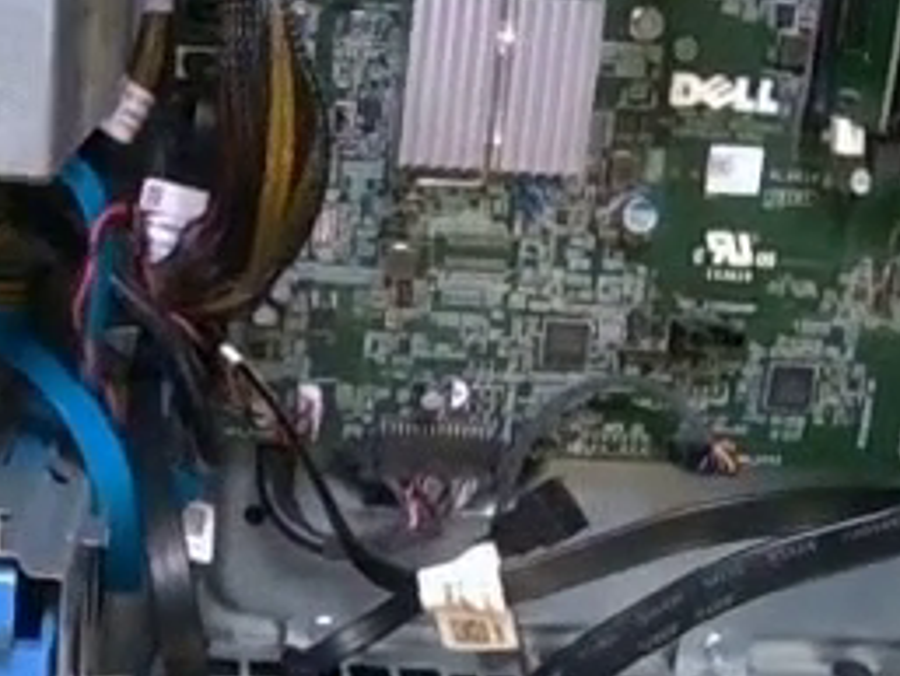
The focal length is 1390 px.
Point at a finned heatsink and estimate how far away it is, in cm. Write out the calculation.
Position in the image: (499, 78)
Edge pixels: (403, 73), (598, 90)
Apparent size = √((598 - 403)² + (90 - 73)²) = 196 px
Real size ≈ 4.4 cm
Depth = focal length × real size / apparent size = 1390 × 4.4 / 196 = 31.2 cm
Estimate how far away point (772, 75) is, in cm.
32.0
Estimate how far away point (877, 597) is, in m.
0.37
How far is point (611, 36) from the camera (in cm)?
31.7
